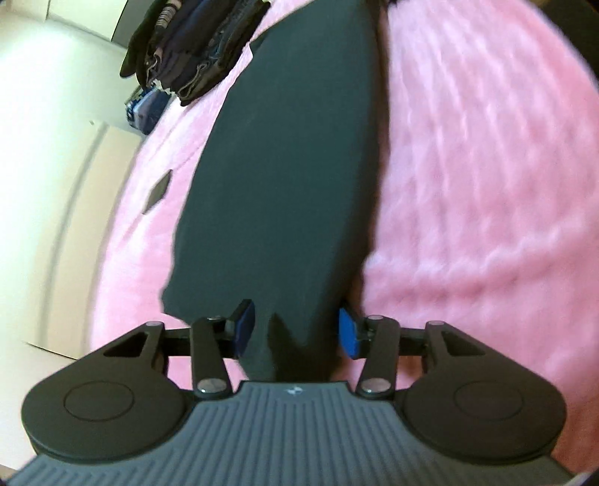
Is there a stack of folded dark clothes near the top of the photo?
Yes, there is a stack of folded dark clothes near the top.
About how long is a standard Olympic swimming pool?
50 metres
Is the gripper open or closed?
The gripper is open, with a gap between its two fingers.
Depth to pixel (176, 151), please. Round it.
64 cm
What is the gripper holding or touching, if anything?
A piece of dark fabric lies between its fingers, but it doesn't look firmly gripped.
